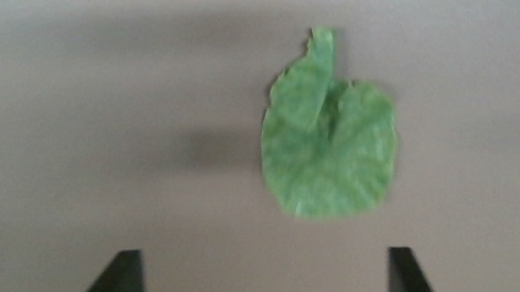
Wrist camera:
How far in the gripper's pointing direction does the leaf seen at (328, 127) lie beyond the fingertips in centimeters? Use a full sentence.
Looking down the gripper's axis, the fingertips are behind the leaf seen at (328, 127) by 19.6 centimetres.
The leaf seen at (328, 127) on the left side of the tool?
no
